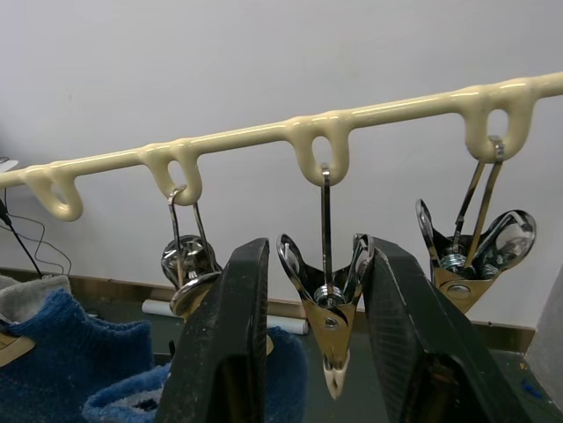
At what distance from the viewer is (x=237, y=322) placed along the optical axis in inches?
2.54

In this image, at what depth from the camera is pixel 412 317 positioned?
0.214 ft

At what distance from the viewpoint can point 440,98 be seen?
0.105m

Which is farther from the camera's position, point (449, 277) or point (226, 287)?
point (449, 277)

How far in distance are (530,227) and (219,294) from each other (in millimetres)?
98

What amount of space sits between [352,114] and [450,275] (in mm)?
62

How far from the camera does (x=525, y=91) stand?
101 mm

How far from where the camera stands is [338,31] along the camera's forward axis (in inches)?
26.67

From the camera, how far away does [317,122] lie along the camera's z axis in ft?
0.343

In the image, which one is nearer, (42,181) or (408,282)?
(408,282)

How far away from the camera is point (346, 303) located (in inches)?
4.18

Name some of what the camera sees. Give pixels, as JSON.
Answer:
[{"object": "empty metal clip", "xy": [327, 300]}]

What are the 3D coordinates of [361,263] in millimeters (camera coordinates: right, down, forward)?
(22, 16, 97)

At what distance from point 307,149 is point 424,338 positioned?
67mm

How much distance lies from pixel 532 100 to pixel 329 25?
2.172 ft

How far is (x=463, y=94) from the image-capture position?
0.103 metres

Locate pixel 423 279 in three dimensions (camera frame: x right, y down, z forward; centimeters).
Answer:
(3.1, 1.6, 7.4)
